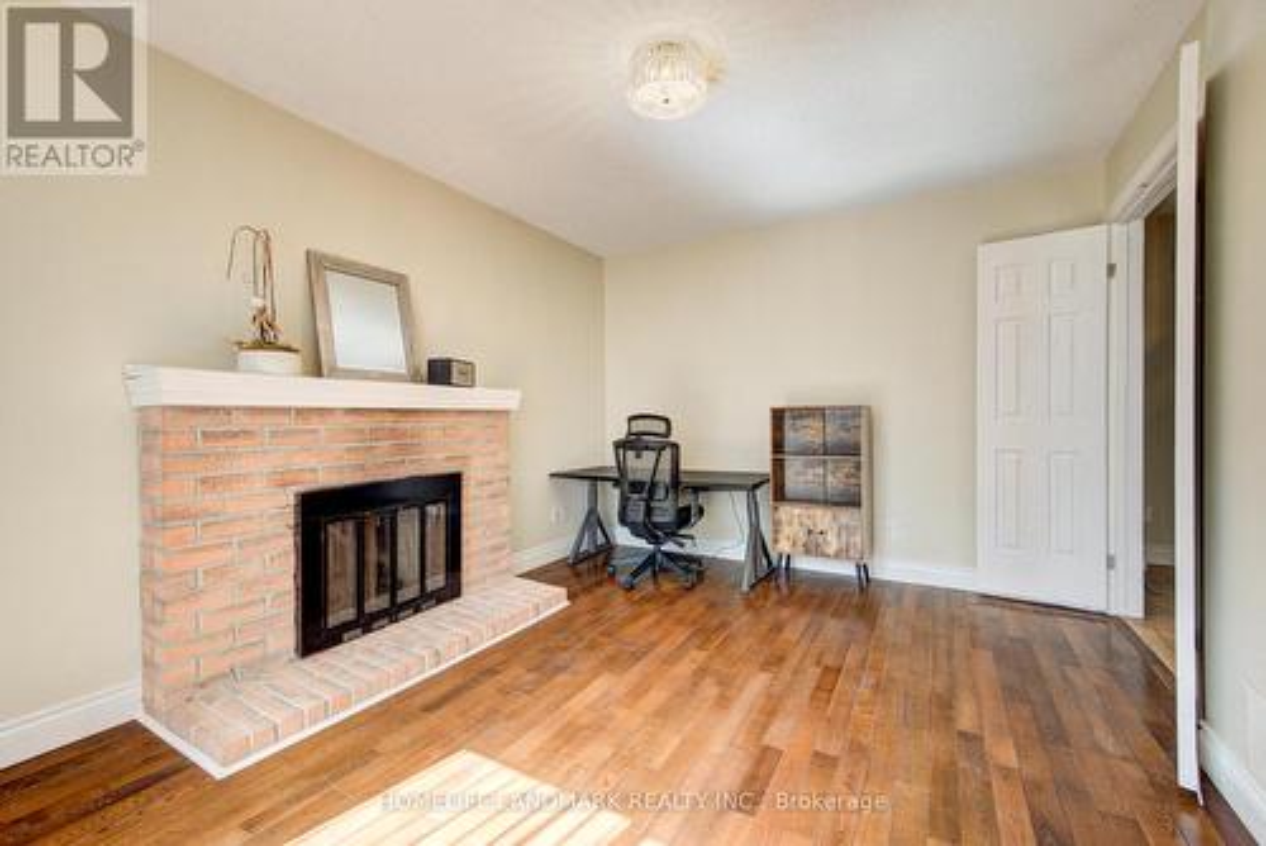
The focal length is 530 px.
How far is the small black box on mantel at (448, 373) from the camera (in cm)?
308.4
